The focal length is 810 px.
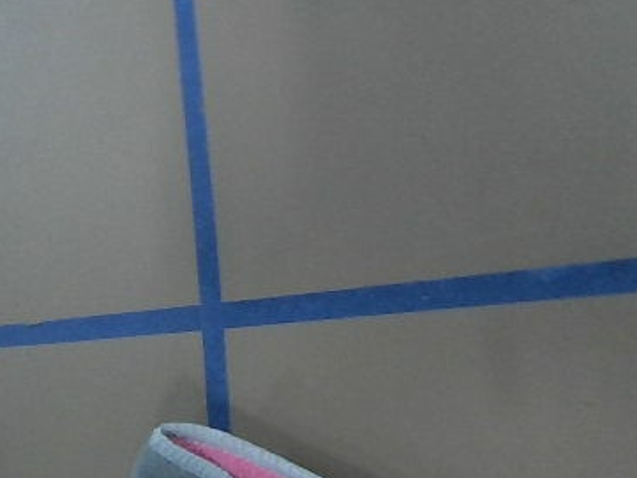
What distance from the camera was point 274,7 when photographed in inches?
12.31

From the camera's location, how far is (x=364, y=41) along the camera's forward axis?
0.968ft

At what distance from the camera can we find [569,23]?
0.867ft

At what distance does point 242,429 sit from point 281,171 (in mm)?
96

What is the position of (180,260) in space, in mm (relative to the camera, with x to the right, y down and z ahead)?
(-55, 8, 321)

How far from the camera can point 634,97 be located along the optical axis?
0.254 meters

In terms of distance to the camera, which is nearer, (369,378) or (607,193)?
(607,193)

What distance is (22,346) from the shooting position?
35.5 centimetres

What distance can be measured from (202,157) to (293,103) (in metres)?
0.045

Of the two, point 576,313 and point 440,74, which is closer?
point 576,313

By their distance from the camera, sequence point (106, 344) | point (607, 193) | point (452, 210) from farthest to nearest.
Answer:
point (106, 344)
point (452, 210)
point (607, 193)

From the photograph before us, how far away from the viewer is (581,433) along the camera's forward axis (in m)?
0.254

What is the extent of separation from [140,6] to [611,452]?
248mm

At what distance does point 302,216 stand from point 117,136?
9.7 cm

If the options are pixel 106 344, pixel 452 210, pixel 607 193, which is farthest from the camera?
pixel 106 344

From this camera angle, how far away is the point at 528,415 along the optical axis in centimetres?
26.0

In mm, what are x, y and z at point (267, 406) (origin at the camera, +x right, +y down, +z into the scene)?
(-19, 61, 299)

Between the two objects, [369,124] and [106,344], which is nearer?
[369,124]

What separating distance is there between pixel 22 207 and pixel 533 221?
226mm

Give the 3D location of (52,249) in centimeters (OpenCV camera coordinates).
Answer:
(-11.8, 0.5, 35.3)

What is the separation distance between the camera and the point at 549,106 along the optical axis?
265mm

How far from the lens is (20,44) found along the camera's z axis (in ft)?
1.225

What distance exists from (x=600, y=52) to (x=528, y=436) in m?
0.121
